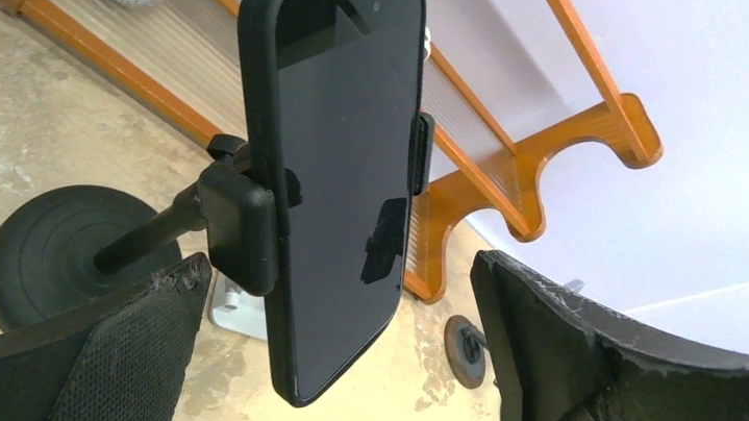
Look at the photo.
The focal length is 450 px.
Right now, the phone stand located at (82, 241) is 20.9 cm from the gripper tips.
